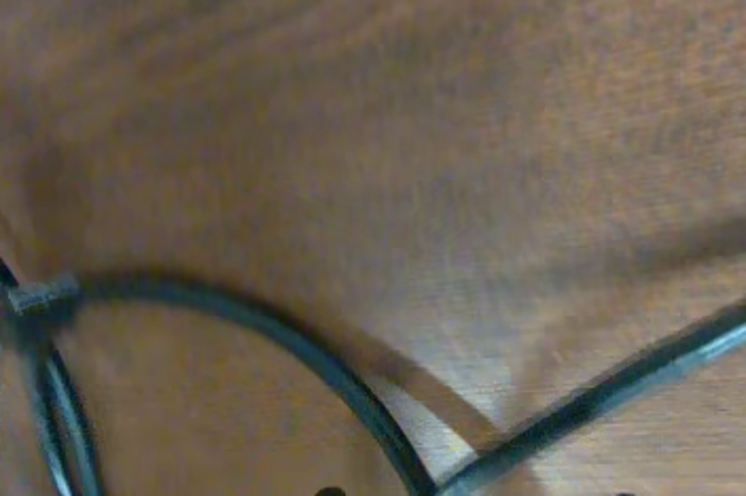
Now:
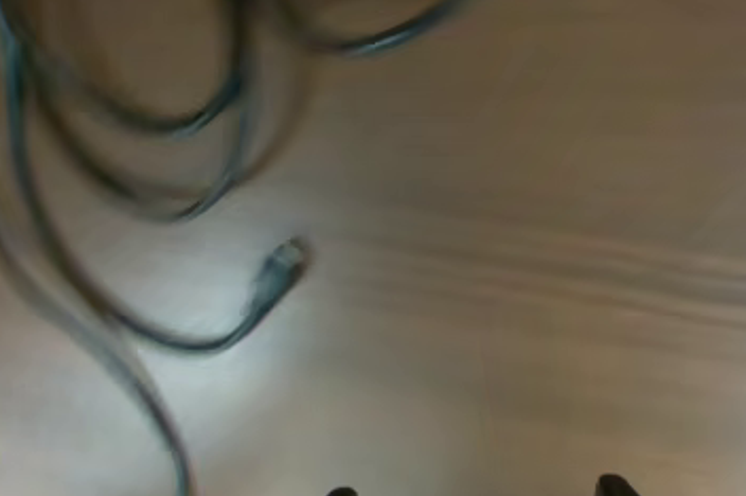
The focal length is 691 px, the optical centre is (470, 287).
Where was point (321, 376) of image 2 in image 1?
out of view
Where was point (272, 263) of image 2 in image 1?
out of view
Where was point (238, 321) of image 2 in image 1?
out of view
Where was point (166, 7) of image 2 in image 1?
[402, 253]
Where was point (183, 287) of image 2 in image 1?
out of view
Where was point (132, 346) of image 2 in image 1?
out of view
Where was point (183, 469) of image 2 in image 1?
out of view
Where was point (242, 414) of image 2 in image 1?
out of view
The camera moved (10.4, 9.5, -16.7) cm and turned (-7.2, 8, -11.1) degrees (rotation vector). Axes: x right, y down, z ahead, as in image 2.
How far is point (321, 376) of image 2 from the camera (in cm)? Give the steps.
In image 1: out of view, so can't triangulate
Depth by eye ~ 35.4 cm
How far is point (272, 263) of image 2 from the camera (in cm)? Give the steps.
In image 1: out of view, so can't triangulate
Depth by eye ~ 33.6 cm
